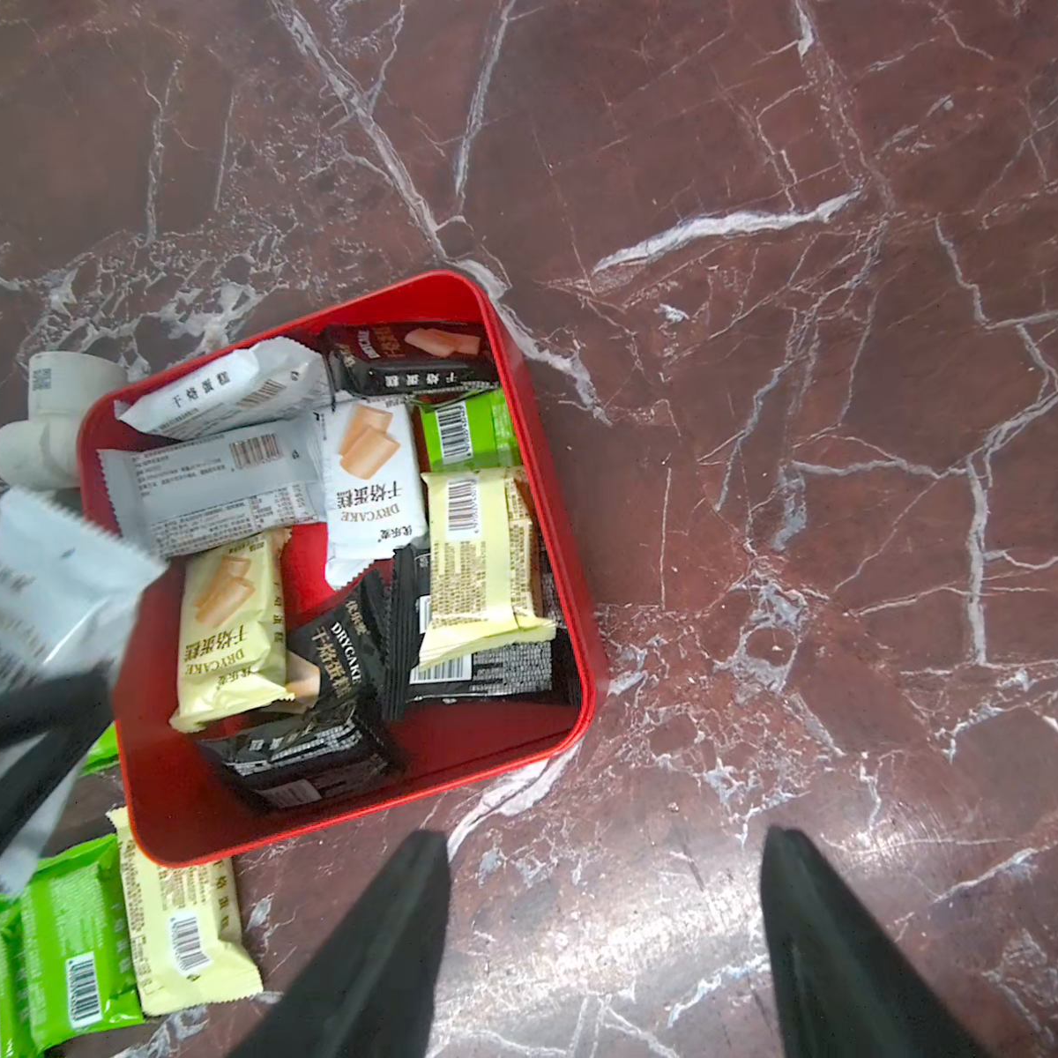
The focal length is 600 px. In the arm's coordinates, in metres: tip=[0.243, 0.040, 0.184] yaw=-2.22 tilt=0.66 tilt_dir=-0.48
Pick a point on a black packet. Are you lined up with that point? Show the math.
Black packet: pixel (378, 365)
Where the gripper would land if it went straight down: (654, 721)
Error right in the picture ≈ -0.103 m
Error up in the picture ≈ 0.130 m
Picture right, in the arm's axes = (cos(yaw), sin(yaw)) = (cos(-2.22), sin(-2.22)) = (-0.605, -0.797)
Picture up, in the arm's axes = (-sin(yaw), cos(yaw)) = (0.797, -0.605)
Move = error right · picture right + error up · picture up = -0.103 · (-0.605, -0.797) + 0.130 · (0.797, -0.605) = (0.166, 0.003) m
Goal = tip + move = (0.243, 0.040) + (0.166, 0.003) = (0.409, 0.043) m
Length of the move = √(0.166² + 0.003²) = 0.166 m
Lined up (within 0.02 m)? 0.166 ≥ 0.02, so no
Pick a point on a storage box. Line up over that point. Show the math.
Storage box: pixel (466, 743)
Where the gripper would land if it went straight down: (654, 721)
Error right in the picture ≈ -0.084 m
Error up in the picture ≈ -0.010 m
Picture right, in the arm's axes = (cos(yaw), sin(yaw)) = (cos(-2.22), sin(-2.22)) = (-0.605, -0.797)
Picture up, in the arm's axes = (-sin(yaw), cos(yaw)) = (0.797, -0.605)
Move = error right · picture right + error up · picture up = -0.084 · (-0.605, -0.797) + (-0.010) · (0.797, -0.605) = (0.043, 0.073) m
Goal = tip + move = (0.243, 0.040) + (0.043, 0.073) = (0.286, 0.113) m
Length of the move = √(0.043² + 0.073²) = 0.085 m
Lined up to begin with (within 0.02 m)? 0.085 ≥ 0.02, so no
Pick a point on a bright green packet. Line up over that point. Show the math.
Bright green packet: pixel (78, 964)
Where the gripper would land if it went straight down: (654, 721)
Error right in the picture ≈ -0.262 m
Error up in the picture ≈ -0.103 m
Picture right, in the arm's axes = (cos(yaw), sin(yaw)) = (cos(-2.22), sin(-2.22)) = (-0.605, -0.797)
Picture up, in the arm's axes = (-sin(yaw), cos(yaw)) = (0.797, -0.605)
Move = error right · picture right + error up · picture up = -0.262 · (-0.605, -0.797) + (-0.103) · (0.797, -0.605) = (0.076, 0.271) m
Goal = tip + move = (0.243, 0.040) + (0.076, 0.271) = (0.319, 0.311) m
Length of the move = √(0.076² + 0.271²) = 0.281 m
Lined up to begin with (within 0.02 m)? 0.281 ≥ 0.02, so no
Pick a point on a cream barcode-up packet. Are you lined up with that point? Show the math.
Cream barcode-up packet: pixel (196, 967)
Where the gripper would land if it went straight down: (654, 721)
Error right in the picture ≈ -0.205 m
Error up in the picture ≈ -0.102 m
Picture right, in the arm's axes = (cos(yaw), sin(yaw)) = (cos(-2.22), sin(-2.22)) = (-0.605, -0.797)
Picture up, in the arm's axes = (-sin(yaw), cos(yaw)) = (0.797, -0.605)
Move = error right · picture right + error up · picture up = -0.205 · (-0.605, -0.797) + (-0.102) · (0.797, -0.605) = (0.043, 0.225) m
Goal = tip + move = (0.243, 0.040) + (0.043, 0.225) = (0.286, 0.265) m
Length of the move = √(0.043² + 0.225²) = 0.229 m
Lined up (within 0.02 m)? 0.229 ≥ 0.02, so no
